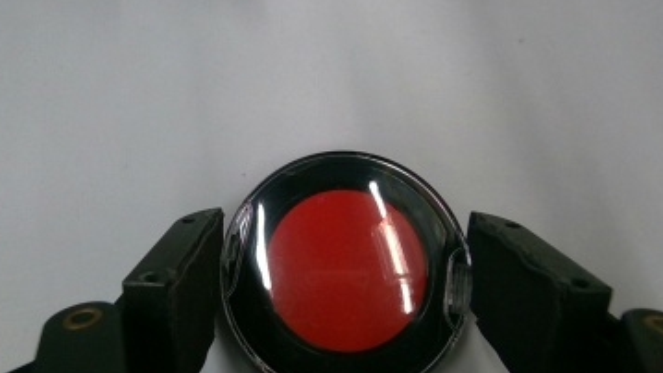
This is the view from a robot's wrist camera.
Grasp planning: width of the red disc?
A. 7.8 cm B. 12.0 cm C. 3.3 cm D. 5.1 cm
C.
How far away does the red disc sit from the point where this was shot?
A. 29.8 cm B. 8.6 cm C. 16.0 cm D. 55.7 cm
B.
